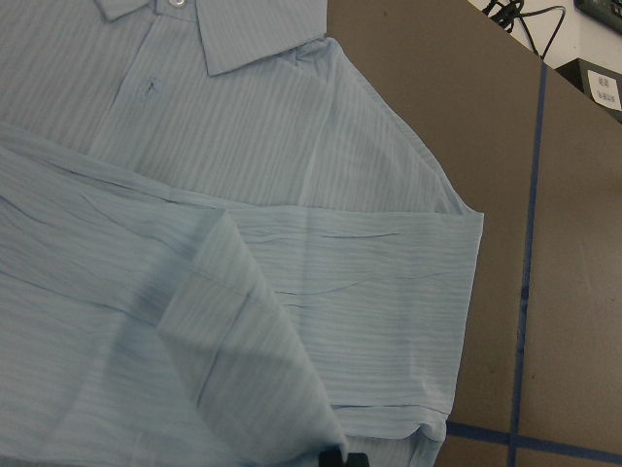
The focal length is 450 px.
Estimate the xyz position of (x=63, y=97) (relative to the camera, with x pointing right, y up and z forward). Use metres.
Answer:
(-0.136, 0.076, 0.248)

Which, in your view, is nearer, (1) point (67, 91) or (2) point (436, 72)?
(1) point (67, 91)

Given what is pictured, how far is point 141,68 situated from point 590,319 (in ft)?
1.59

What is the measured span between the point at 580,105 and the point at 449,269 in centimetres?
32.7

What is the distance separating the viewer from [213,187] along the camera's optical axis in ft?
0.93

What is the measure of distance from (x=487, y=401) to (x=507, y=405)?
2.7 centimetres

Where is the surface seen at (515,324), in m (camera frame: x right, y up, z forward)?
(0.187, -0.081, 0.414)

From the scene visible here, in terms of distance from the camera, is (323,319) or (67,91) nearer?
(67,91)

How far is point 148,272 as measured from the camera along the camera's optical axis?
0.833 feet

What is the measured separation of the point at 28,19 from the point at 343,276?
243 millimetres

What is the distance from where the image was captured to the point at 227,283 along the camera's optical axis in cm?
20.3

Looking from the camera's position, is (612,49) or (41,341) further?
(612,49)

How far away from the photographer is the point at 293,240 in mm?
306

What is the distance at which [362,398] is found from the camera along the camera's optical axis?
0.998 ft

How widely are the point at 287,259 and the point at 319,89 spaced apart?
131mm

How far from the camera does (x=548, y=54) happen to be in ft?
2.33

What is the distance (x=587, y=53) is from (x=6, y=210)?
2.914 ft

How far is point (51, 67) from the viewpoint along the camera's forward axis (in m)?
0.25

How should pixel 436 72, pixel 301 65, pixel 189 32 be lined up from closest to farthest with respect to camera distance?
pixel 189 32, pixel 301 65, pixel 436 72

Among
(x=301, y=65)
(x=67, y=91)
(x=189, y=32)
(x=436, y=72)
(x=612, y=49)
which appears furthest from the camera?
(x=612, y=49)

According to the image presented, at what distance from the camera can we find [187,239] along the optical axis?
0.881 feet

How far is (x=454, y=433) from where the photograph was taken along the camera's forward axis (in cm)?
35.6

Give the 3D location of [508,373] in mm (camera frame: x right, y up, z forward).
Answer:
(174, -121, 399)
